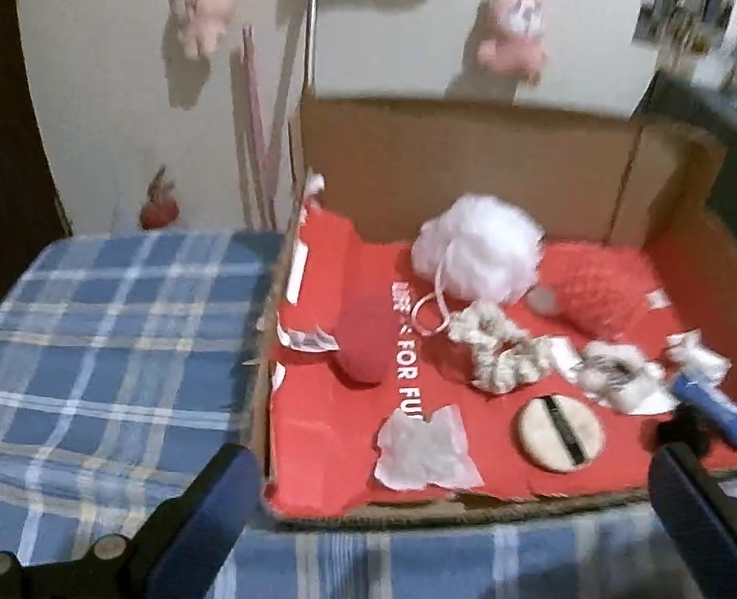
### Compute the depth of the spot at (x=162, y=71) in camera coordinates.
Roughly 110.7 cm.

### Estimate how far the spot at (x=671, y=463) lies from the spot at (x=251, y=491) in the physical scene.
That's roughly 9.9 cm.

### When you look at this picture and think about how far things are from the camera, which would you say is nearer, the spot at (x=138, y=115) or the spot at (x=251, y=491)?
That would be the spot at (x=251, y=491).

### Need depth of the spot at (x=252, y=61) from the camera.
105.3 cm from the camera.

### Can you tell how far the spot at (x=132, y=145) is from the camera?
Close to 126.0 cm.

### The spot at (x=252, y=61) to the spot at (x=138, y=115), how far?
About 41.4 cm.

